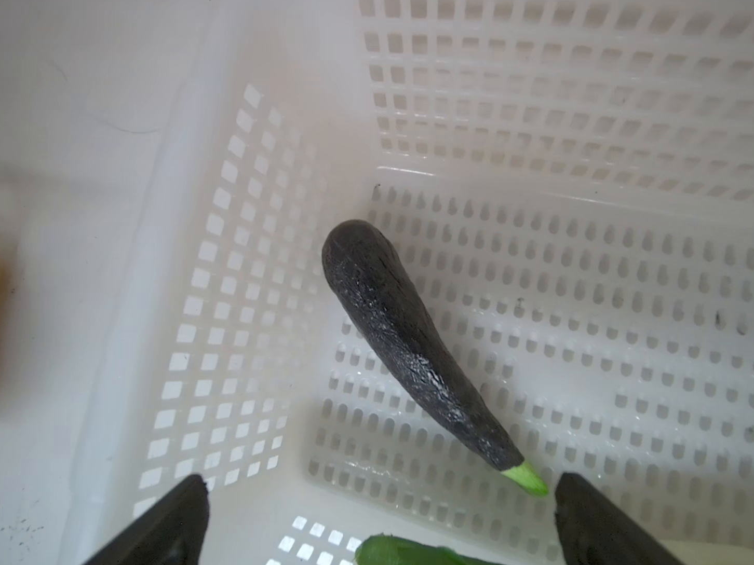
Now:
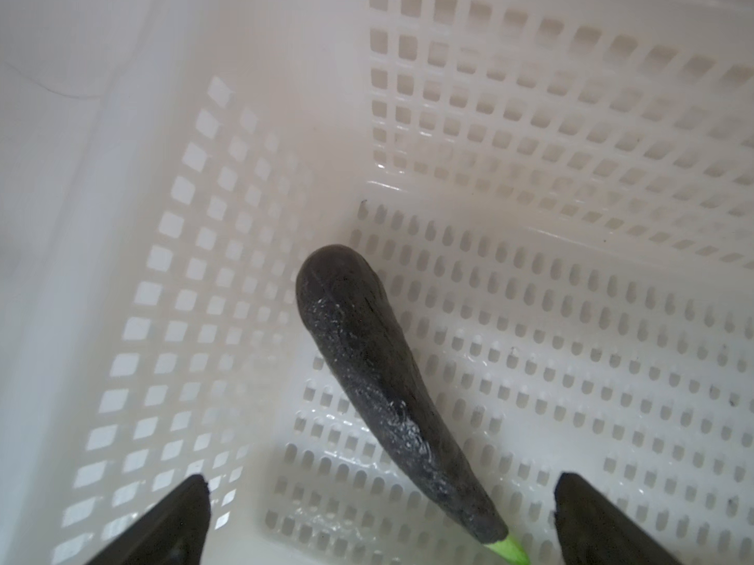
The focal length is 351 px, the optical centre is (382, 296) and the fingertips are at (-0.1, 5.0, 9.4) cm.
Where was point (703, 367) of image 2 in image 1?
[708, 301]
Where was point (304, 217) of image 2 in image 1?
[325, 200]
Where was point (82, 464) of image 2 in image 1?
[158, 410]
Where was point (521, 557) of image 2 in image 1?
[539, 484]
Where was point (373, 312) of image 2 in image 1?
[387, 268]
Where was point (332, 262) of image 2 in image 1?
[350, 232]
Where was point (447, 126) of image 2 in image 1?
[442, 107]
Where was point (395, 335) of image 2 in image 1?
[409, 290]
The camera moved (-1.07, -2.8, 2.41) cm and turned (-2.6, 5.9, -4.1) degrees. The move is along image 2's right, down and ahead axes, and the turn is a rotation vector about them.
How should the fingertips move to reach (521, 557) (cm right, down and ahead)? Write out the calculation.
Same point in image 1: (539, 484)
Lens distortion: small
Without the rotation = (539, 484) rotated by (2.6, -5.9, 4.1) degrees = (482, 466)
Shift in y = 466 - 557 = -91 px
Pixels from centre = 466 - 296 = 170 px
Depth = (focal length · move down - pixels from centre · move ahead) / shift = (351 · (-2.8) - 170 · 2.41) / (-91) = (-982.8 - 409.7) / (-91) = -1392.5 / (-91) = 15.3 cm
Right of the camera ≈ 6.0 cm
Down from the camera ≈ 10.7 cm
Offset = (right, down, depth) - fingertips = (6.0, 10.7, 15.3) - (-0.1, 5.0, 9.4) = (6.1, 5.7, 5.9) cm
Between the fingers? no
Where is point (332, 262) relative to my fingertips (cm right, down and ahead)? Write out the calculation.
Same point in image 1: (350, 232)
Lens distortion: small
Without the rotation = (350, 232) rotated by (2.6, -5.9, 4.1) degrees = (318, 211)
Shift in y = 211 - 262 = -51 px
Pixels from centre = 211 - 296 = -85 px
Depth = (focal length · move down - pixels from centre · move ahead) / shift = (351 · (-2.8) - (-85) · 2.41) / (-51) = (-982.8 - (-204.85)) / (-51) = -777.95 / (-51) = 15.3 cm
Right of the camera = (x - centre x) · depth / focal length = (332 - 382) · 15.3 / 351 = -2.2 cm
Down from the camera = (y - centre y) · depth / focal length = (262 - 296) · 15.3 / 351 = -1.5 cm
Offset = (right, down, depth) - fingertips = (-2.2, -1.5, 15.3) - (-0.1, 5.0, 9.4) = (-2.1, -6.5, 5.9) cm
Between the fingers? no
